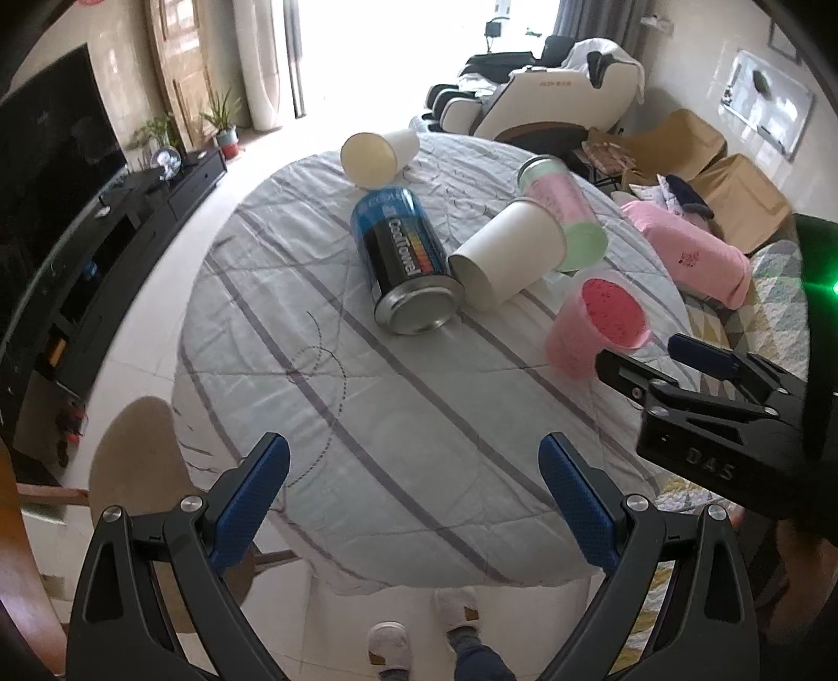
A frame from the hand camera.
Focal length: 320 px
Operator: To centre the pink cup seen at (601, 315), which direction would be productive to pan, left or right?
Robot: right
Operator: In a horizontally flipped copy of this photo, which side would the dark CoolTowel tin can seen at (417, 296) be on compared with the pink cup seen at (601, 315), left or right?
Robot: right
